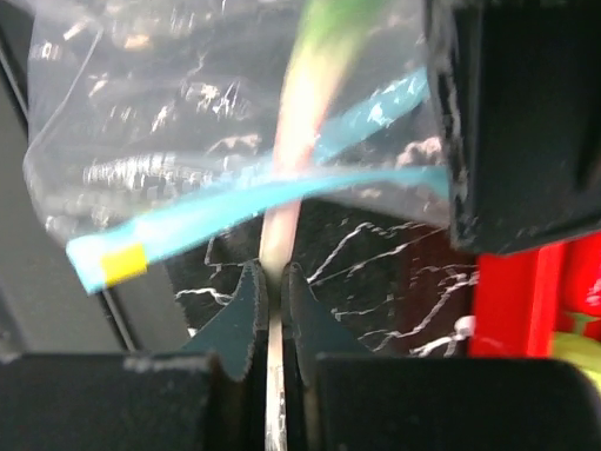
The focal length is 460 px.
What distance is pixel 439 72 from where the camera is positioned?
65mm

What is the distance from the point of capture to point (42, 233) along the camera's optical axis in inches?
10.14

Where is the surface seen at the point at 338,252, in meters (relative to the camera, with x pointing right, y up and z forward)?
(0.024, -0.018, 0.306)

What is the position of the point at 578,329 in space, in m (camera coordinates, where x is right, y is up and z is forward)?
(0.196, -0.073, 0.333)

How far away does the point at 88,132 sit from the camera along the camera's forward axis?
259 mm

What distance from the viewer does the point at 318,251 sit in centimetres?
30.3

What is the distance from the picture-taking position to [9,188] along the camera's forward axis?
9.87 inches

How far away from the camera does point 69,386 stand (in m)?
0.032

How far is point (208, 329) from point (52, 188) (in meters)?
0.210

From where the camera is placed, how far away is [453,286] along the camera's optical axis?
0.331 meters

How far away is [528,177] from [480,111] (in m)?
0.019

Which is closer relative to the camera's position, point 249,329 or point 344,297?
point 249,329

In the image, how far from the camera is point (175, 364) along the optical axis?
0.034 metres

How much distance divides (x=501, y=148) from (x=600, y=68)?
22 millimetres

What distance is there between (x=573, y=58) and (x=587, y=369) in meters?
0.275

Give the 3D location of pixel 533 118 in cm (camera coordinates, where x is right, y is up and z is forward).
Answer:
(3.7, 1.7, 7.4)

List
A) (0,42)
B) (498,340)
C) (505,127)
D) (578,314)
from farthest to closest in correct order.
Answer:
(578,314)
(498,340)
(0,42)
(505,127)

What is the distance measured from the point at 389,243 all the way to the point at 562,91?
0.251m

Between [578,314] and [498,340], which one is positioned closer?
[498,340]

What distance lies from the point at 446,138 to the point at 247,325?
0.170ft

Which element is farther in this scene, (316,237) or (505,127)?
(316,237)

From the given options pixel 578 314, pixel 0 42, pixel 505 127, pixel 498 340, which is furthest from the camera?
pixel 578 314

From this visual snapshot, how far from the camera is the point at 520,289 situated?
27.0 centimetres
